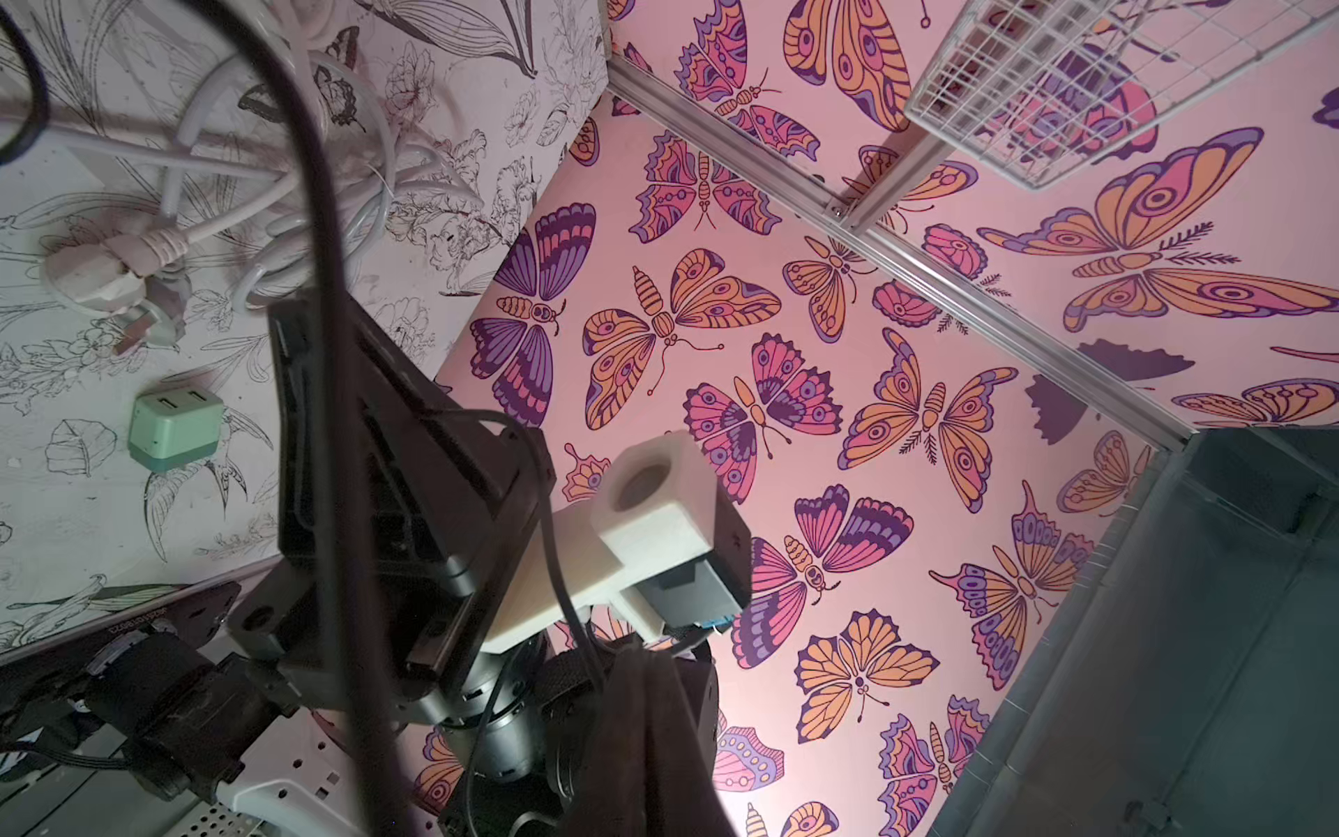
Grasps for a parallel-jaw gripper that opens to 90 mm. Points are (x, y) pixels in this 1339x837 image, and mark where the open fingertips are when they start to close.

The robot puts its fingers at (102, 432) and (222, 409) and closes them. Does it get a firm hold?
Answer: Yes

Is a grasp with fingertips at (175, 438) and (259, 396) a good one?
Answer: No

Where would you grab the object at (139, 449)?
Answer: [[114, 434], [218, 391]]

